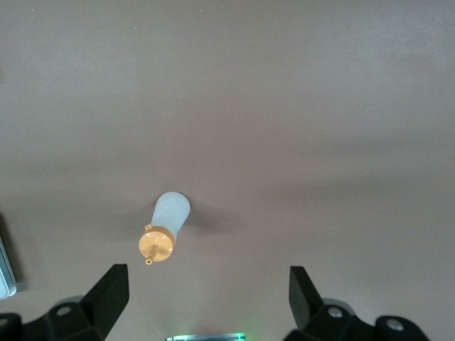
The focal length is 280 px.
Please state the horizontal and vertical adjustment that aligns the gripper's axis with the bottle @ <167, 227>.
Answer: Left by 8.7 centimeters, down by 6.3 centimeters.
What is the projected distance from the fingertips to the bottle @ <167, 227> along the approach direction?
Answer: ~27.6 centimeters.
